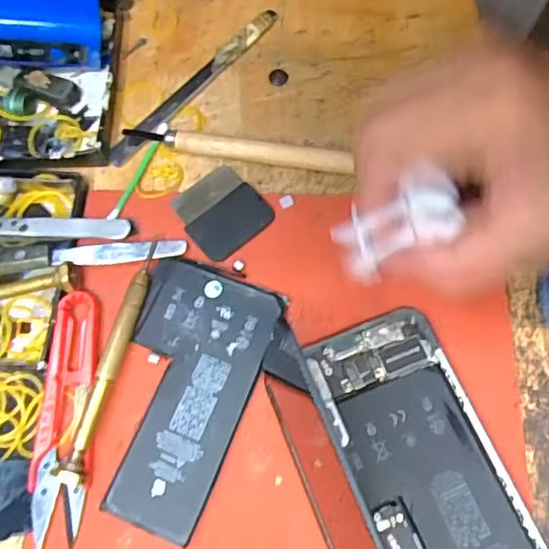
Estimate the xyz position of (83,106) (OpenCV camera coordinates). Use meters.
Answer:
(-0.104, -0.091, 0.311)

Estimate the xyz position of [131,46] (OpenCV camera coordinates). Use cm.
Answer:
(-8.2, -13.1, 32.7)

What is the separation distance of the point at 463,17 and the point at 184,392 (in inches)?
10.11

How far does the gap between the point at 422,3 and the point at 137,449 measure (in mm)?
284

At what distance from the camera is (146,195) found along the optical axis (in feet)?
0.95

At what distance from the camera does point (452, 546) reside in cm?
23.0

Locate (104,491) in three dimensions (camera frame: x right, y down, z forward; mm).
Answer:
(-70, 89, 245)

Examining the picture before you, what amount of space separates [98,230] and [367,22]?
0.19m

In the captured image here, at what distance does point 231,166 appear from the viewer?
300 millimetres

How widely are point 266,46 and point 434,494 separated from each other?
9.57 inches

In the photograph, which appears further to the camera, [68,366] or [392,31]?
[392,31]

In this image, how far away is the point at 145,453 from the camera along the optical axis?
0.25 meters

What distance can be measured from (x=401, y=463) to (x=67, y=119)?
236 millimetres

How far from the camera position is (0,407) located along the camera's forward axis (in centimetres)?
26.1

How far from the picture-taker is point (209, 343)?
26.1 cm

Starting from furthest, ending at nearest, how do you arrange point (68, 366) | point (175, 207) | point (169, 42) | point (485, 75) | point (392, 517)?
point (169, 42) > point (175, 207) > point (68, 366) > point (392, 517) > point (485, 75)

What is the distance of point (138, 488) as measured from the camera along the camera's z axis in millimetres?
241

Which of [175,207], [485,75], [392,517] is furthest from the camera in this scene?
[175,207]

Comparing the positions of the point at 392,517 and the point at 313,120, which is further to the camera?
the point at 313,120

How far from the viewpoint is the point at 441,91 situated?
207 millimetres

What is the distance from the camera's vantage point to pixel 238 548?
0.24m

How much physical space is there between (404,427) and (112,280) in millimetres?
145
